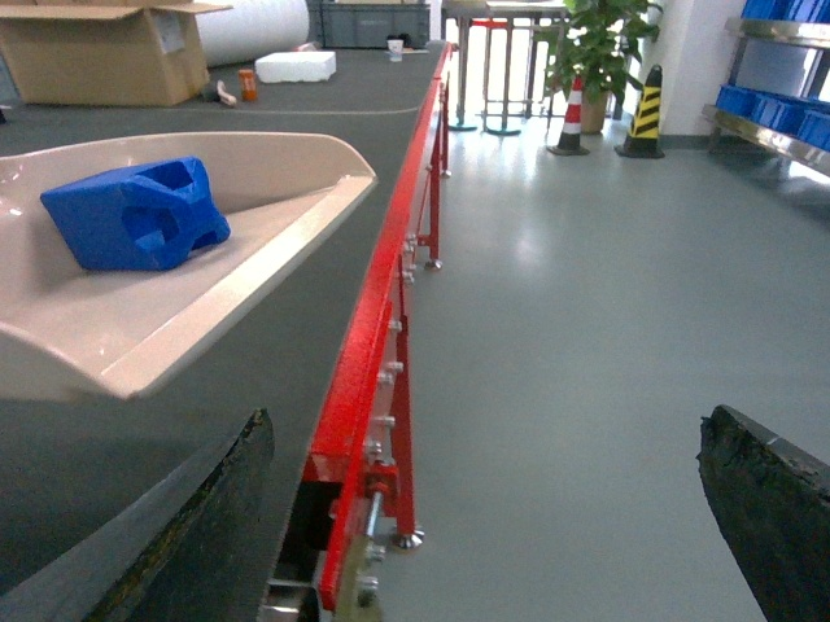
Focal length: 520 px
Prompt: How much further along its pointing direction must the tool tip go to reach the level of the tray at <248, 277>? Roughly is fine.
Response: 0.12 metres

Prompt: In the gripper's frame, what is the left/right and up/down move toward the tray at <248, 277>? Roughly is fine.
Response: left by 0.09 metres and down by 0.02 metres

